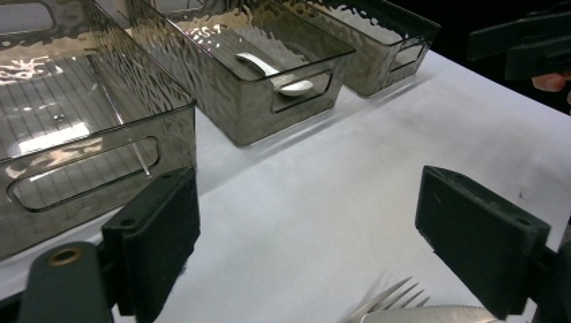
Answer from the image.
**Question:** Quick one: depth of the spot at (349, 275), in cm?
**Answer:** 22.0

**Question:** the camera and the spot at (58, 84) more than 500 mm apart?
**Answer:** No.

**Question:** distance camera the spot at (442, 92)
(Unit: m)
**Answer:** 0.451

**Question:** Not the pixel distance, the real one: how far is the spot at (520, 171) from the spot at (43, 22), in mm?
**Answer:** 580

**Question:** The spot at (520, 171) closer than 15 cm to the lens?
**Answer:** No.

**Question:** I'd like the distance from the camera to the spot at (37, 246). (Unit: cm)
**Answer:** 19.6

